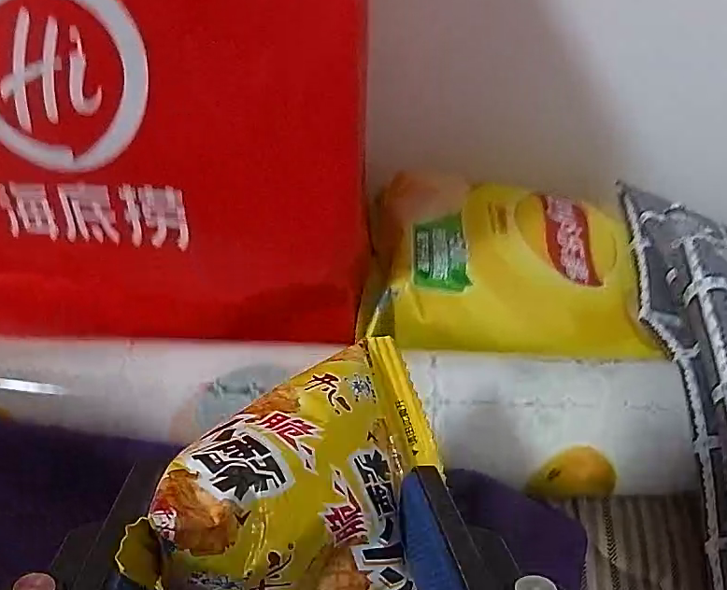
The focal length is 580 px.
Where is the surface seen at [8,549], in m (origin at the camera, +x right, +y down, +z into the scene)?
(-0.142, 0.103, 0.184)

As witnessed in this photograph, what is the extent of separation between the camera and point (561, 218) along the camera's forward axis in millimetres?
291

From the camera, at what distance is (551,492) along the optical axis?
0.210 m

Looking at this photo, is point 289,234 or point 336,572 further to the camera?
point 289,234

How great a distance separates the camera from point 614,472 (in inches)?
8.22

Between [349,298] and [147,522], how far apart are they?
0.163 metres

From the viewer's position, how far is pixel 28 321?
0.259 metres

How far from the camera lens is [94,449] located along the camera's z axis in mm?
198

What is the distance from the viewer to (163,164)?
0.645 ft

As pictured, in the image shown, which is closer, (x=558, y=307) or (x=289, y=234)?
(x=289, y=234)

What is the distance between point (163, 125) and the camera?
0.185 meters

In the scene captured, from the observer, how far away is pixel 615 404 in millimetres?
217

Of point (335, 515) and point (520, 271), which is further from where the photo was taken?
point (520, 271)

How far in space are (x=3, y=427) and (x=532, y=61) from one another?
31.7 centimetres

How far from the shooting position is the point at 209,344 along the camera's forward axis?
228 millimetres

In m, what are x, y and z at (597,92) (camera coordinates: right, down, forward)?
(0.137, -0.117, 0.300)

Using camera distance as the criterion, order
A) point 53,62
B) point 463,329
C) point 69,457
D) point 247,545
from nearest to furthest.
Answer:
point 247,545, point 53,62, point 69,457, point 463,329

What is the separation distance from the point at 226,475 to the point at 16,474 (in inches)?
6.59

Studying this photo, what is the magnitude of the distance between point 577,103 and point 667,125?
6.3 cm

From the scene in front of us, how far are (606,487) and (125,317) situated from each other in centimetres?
22.3

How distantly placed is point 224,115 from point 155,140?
29 millimetres

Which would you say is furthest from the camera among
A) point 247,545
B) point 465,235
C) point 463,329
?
point 465,235

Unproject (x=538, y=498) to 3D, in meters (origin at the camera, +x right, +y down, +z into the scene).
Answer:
(0.072, 0.079, 0.213)
